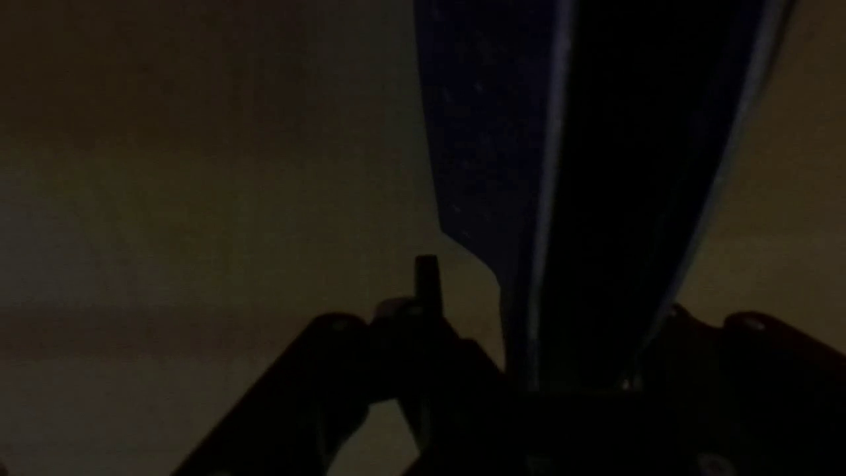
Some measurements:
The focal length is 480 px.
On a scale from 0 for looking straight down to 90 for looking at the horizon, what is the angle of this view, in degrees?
36
